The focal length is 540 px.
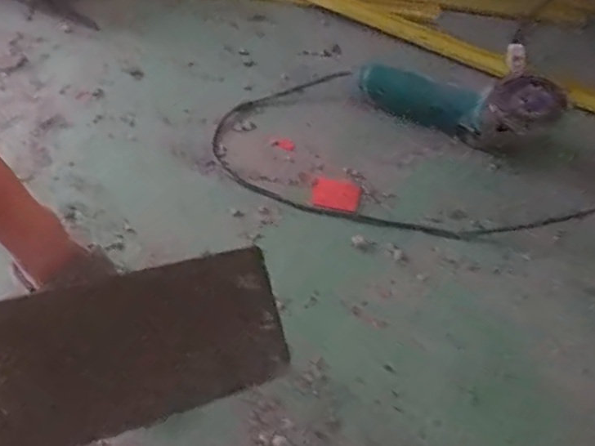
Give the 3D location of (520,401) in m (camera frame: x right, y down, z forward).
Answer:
(0.252, 0.203, 0.625)

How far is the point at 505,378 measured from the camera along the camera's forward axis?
63.8 centimetres

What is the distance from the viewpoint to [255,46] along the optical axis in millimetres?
876

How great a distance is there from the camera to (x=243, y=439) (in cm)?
59.3

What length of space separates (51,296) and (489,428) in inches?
20.34

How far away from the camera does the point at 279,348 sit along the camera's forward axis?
0.285 m

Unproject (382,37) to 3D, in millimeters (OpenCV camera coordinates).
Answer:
(134, -295, 869)

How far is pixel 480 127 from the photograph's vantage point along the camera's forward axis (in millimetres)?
729

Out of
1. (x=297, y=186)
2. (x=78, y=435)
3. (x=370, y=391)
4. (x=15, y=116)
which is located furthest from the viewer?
(x=15, y=116)

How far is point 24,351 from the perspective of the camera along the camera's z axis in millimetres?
260

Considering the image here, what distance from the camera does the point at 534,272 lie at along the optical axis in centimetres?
69.0

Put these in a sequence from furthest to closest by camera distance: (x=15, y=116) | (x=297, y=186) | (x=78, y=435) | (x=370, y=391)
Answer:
(x=15, y=116) → (x=297, y=186) → (x=370, y=391) → (x=78, y=435)

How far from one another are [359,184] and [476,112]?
178 mm

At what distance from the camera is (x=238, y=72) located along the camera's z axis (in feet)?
2.830

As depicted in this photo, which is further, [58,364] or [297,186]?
[297,186]

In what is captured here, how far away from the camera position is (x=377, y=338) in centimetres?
65.6

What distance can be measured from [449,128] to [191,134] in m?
0.368

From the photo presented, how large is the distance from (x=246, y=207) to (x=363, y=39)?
0.355 meters

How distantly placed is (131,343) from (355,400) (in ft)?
1.333

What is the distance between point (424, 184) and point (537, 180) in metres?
0.144

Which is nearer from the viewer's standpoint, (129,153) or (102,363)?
(102,363)

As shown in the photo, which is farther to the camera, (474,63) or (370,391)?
(474,63)

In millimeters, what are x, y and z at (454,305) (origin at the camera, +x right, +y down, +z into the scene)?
(193, 102, 675)
